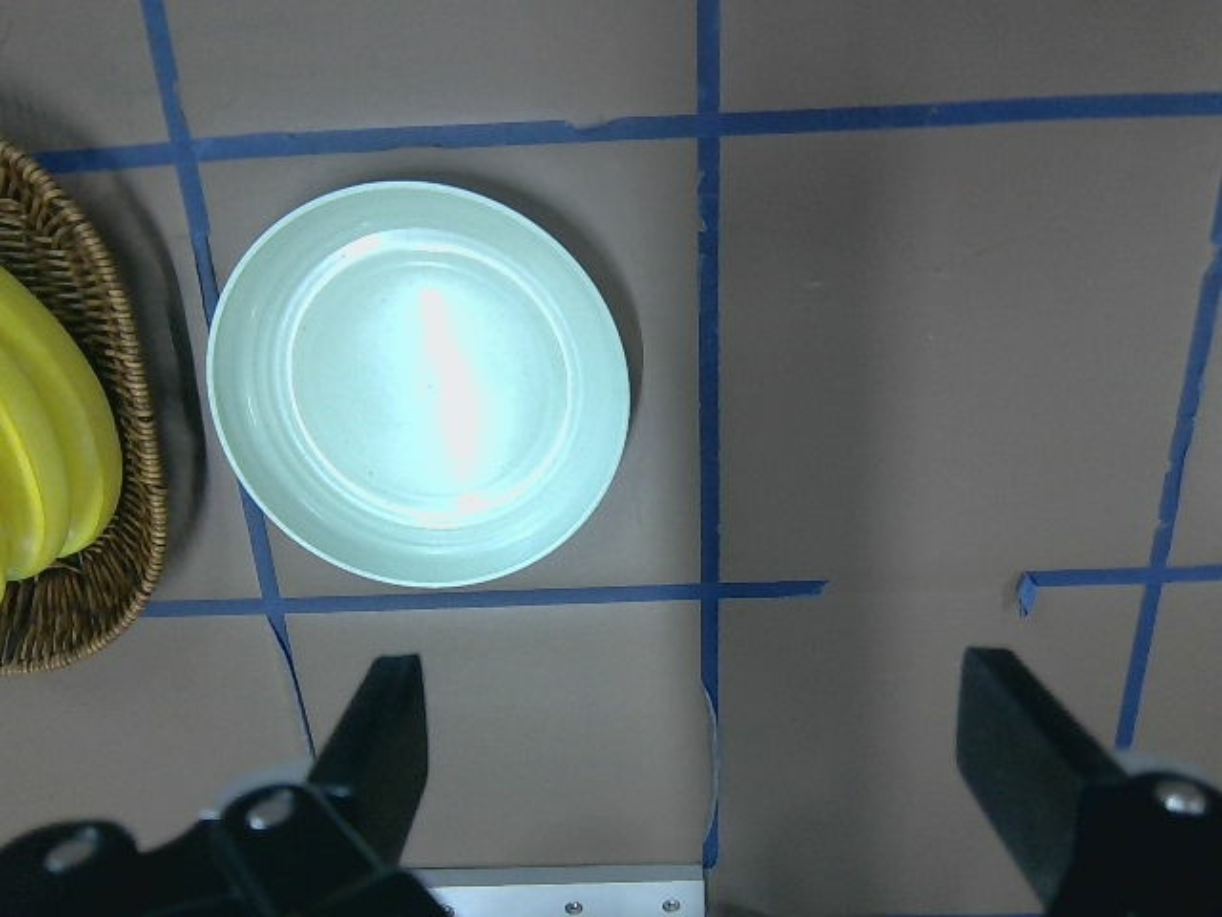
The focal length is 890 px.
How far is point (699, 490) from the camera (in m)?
0.46
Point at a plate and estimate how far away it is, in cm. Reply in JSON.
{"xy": [417, 373], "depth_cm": 43.4}
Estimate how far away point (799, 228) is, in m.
0.41
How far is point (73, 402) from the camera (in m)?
0.41
